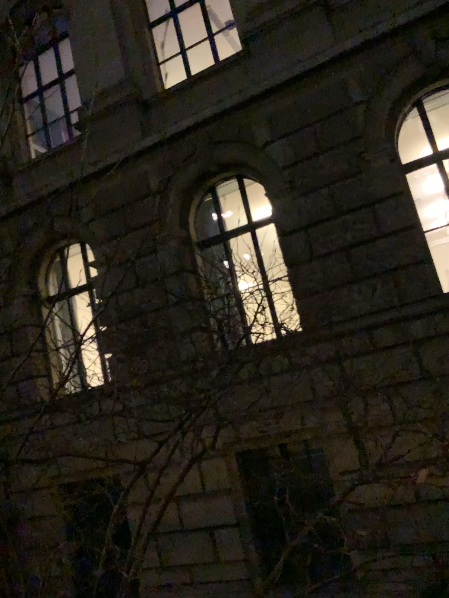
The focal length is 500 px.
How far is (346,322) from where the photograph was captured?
131 cm

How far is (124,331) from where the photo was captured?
47.3 inches

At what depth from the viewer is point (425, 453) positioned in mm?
1210

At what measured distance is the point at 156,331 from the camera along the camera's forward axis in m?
1.25

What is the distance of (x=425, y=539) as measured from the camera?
192cm

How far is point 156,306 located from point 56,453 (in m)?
0.51

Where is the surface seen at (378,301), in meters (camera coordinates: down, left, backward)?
(0.03, -0.48, -1.54)

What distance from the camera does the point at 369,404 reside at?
1586 millimetres

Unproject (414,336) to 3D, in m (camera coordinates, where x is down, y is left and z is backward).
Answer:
(0.12, -0.54, -1.43)

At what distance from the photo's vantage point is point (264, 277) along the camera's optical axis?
1.12 meters

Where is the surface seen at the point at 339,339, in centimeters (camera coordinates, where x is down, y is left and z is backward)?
(11, -27, -115)

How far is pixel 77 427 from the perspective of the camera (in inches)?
48.7

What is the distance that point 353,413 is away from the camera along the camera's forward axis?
1.59 metres

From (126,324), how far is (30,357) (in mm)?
227
